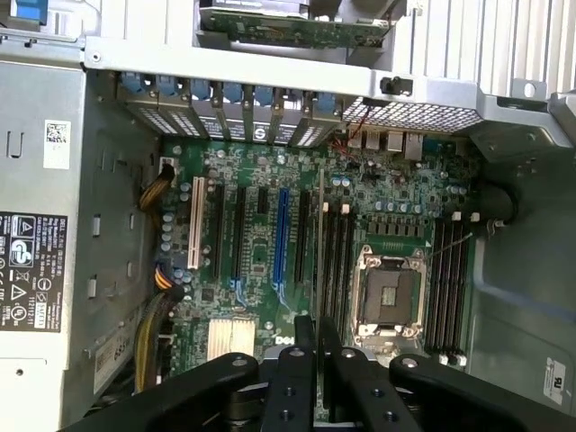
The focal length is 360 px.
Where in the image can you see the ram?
[319,247]

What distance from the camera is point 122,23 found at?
0.347 m

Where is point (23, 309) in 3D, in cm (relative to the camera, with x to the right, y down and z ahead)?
(-14.3, 4.8, 18.9)

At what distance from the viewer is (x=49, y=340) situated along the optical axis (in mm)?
192

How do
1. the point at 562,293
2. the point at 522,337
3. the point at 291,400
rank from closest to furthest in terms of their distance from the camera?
the point at 291,400
the point at 562,293
the point at 522,337

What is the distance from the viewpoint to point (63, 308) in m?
0.192

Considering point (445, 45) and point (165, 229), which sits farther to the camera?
point (445, 45)

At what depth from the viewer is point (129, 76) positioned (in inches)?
8.36

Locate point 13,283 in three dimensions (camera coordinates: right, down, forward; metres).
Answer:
(-0.147, 0.034, 0.188)

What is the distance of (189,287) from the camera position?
34.3 centimetres

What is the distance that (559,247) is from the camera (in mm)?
271

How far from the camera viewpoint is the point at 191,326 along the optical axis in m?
0.345

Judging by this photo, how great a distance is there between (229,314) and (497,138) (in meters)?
0.285

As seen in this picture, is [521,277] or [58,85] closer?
[58,85]

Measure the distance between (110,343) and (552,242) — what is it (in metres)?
0.348

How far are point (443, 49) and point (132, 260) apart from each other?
1.257 ft

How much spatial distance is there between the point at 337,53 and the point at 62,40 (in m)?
0.263

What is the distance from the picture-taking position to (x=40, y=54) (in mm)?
184
